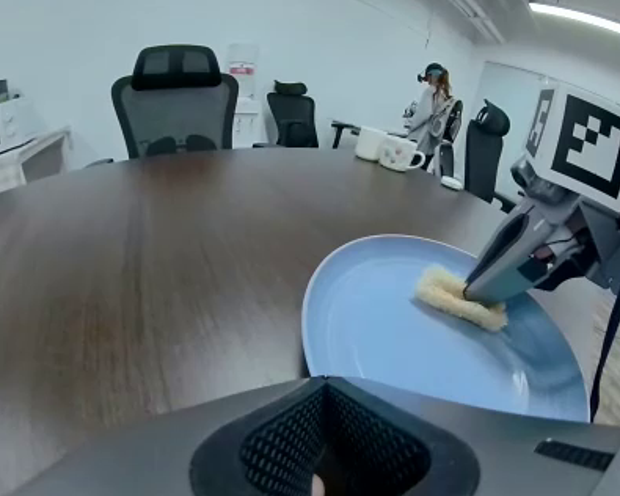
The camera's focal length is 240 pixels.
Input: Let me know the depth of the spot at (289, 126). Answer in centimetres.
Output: The spot at (289, 126) lies at roughly 222.2 cm from the camera.
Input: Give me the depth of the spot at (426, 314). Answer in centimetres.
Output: The depth of the spot at (426, 314) is 19.4 cm.
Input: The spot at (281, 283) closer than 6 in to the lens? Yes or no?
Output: No.
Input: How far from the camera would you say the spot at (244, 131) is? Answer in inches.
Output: The range from the camera to the spot at (244, 131) is 92.1 in.
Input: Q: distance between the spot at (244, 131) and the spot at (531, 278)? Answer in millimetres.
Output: The spot at (244, 131) and the spot at (531, 278) are 2665 mm apart.
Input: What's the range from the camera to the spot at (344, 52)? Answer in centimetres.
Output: The depth of the spot at (344, 52) is 255.1 cm.
